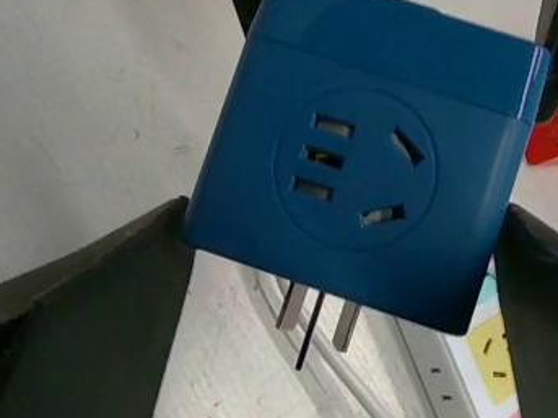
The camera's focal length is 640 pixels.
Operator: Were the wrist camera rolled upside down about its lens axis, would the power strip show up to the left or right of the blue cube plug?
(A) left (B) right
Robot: A
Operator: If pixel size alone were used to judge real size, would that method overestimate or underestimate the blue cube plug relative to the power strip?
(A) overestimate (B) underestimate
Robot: A
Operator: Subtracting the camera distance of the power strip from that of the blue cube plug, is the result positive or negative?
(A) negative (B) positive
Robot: A
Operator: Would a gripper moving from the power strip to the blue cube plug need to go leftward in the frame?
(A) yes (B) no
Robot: A
